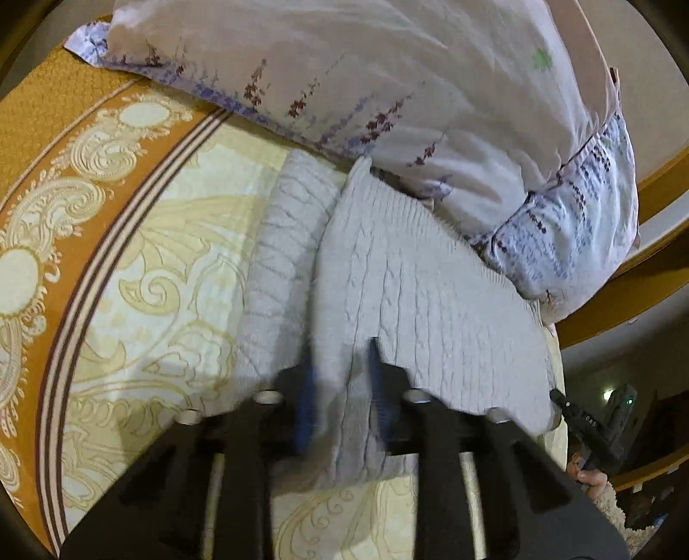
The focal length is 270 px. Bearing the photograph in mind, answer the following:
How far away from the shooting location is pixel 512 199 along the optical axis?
9.70 inches

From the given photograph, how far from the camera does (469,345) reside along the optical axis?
0.18m

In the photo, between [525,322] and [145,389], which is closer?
[145,389]

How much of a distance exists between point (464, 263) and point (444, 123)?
0.14 metres

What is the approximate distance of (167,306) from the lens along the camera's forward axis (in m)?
0.10

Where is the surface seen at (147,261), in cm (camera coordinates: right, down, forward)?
(-9.1, -0.9, 9.9)

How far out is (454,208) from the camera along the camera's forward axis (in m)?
0.24

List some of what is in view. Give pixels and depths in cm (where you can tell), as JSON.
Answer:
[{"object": "sweater", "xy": [421, 302], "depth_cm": 16.3}, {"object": "bedspread", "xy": [64, 141]}, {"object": "sleeve", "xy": [283, 267], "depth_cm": 12.6}]

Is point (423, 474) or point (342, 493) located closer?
point (423, 474)

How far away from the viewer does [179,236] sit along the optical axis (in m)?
0.11

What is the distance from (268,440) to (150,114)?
210mm

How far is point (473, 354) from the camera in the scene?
0.17 metres

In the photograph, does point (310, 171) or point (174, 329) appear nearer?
point (174, 329)

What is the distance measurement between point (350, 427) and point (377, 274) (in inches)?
3.27

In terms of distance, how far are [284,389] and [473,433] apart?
0.06 metres

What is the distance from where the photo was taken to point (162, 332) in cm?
9.3

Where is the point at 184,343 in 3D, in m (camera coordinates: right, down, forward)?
(-0.068, 0.027, 0.097)

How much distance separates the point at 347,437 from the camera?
97mm
